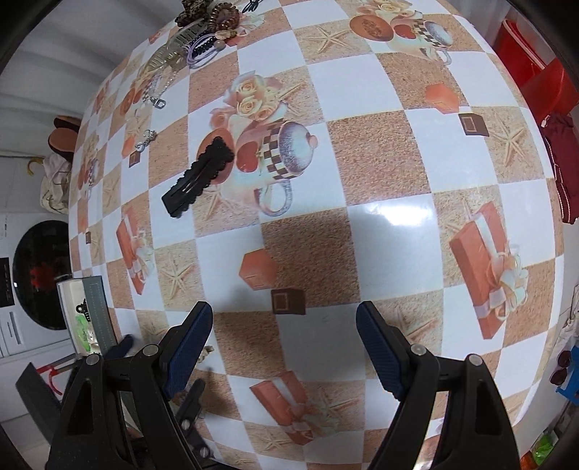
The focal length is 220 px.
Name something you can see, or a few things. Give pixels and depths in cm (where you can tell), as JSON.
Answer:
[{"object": "table", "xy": [362, 152], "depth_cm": 13.9}, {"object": "white washing machine", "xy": [36, 274]}]

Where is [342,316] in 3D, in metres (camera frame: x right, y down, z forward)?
(0.041, 0.049, 0.150)

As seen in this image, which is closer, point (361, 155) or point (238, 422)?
point (361, 155)

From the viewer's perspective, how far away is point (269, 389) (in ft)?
0.564

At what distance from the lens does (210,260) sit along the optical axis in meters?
0.182

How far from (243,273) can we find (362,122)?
147mm

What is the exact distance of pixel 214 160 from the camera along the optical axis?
169mm

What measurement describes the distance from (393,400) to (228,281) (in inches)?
6.88

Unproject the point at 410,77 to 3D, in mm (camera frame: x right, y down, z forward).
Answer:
(103, -137, 119)

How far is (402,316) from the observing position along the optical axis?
5.33 inches

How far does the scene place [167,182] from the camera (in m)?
0.197

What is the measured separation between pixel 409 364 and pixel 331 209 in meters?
0.110

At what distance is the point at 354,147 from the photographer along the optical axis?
0.140m

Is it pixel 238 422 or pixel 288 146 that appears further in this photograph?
pixel 238 422

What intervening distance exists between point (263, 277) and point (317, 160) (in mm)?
95

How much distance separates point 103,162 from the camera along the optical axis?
248 mm

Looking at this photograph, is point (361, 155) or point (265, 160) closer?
point (361, 155)

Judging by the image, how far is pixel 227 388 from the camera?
187mm
